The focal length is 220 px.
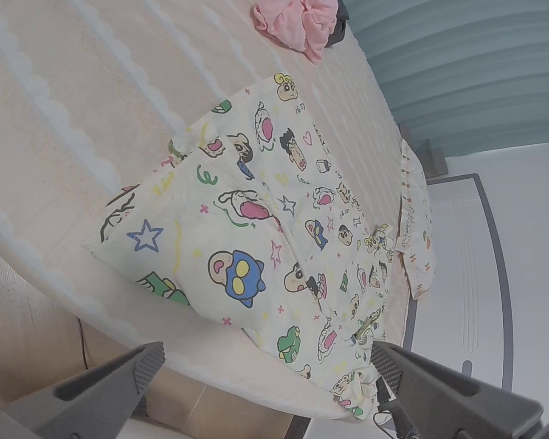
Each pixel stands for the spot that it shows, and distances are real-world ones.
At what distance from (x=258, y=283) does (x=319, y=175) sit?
0.717ft

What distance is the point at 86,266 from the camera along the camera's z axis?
0.373 feet

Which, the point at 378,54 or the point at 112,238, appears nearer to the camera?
the point at 112,238

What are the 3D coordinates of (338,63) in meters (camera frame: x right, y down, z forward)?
(0.187, -0.455, 0.560)

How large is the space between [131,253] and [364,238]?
43.1 centimetres

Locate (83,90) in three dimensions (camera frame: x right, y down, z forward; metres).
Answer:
(-0.139, -0.099, 0.117)

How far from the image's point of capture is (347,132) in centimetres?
48.6

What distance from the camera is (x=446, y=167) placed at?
1.31m

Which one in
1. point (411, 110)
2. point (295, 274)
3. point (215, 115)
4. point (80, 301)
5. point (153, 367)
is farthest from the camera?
point (411, 110)

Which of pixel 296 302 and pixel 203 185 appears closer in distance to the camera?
pixel 203 185

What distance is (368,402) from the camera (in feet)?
1.04

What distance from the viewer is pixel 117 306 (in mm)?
127

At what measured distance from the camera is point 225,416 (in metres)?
0.61

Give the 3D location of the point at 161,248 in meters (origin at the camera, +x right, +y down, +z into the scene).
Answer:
(-0.079, 0.019, 0.142)

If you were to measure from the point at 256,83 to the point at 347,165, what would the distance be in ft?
0.85

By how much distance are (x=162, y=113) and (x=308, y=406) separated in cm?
42.7

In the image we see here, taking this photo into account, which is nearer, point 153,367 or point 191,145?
point 153,367

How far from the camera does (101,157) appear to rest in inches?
4.99

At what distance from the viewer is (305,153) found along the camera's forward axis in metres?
0.33

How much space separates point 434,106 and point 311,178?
158.7 cm

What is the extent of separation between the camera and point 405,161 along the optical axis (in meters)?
0.99

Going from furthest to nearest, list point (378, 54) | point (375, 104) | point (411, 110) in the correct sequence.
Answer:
point (411, 110) > point (378, 54) > point (375, 104)

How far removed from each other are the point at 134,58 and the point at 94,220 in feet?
0.48
